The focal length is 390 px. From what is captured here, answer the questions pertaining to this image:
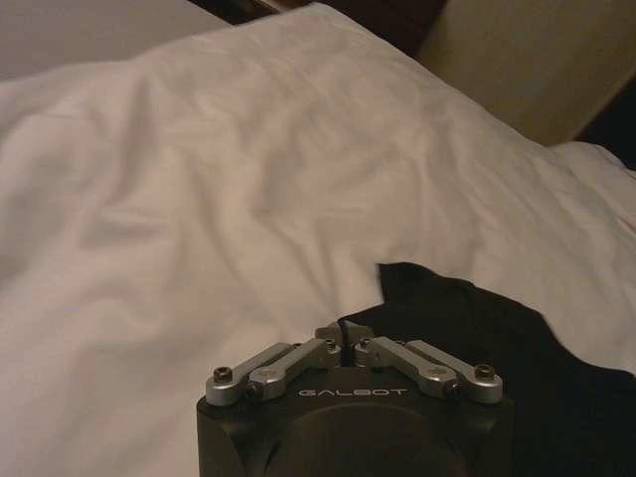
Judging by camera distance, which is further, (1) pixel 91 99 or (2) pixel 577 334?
(2) pixel 577 334

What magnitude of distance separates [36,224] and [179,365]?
12.8cm

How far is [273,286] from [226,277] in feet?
0.12

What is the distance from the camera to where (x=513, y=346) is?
1.157 feet

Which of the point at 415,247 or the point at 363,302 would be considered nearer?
the point at 363,302

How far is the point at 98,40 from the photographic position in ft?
2.65

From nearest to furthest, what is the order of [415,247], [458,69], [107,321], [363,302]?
[107,321] < [363,302] < [415,247] < [458,69]

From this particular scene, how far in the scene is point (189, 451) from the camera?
6.89 inches

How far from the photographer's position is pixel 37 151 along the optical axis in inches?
10.34

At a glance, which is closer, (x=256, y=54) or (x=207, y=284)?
(x=207, y=284)

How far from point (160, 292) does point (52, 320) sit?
0.171ft

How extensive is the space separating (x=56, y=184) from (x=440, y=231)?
1.190ft

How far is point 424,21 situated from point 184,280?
2.79 metres

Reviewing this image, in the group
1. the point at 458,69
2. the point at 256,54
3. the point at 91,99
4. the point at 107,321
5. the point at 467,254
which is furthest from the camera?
the point at 458,69

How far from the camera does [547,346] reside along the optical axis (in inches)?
15.03

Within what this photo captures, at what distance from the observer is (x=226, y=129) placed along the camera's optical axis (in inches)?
15.49

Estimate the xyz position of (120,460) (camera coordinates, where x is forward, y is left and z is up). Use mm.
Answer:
(162, 83, -90)

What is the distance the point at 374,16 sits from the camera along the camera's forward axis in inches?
99.00

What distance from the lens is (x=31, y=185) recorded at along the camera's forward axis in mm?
246

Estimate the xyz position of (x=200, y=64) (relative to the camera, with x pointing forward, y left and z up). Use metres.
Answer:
(0.486, 0.149, 0.225)

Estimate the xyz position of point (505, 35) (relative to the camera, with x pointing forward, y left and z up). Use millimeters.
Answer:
(2863, -1363, 1543)

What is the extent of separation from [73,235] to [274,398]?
188mm

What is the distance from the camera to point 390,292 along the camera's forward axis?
12.86 inches
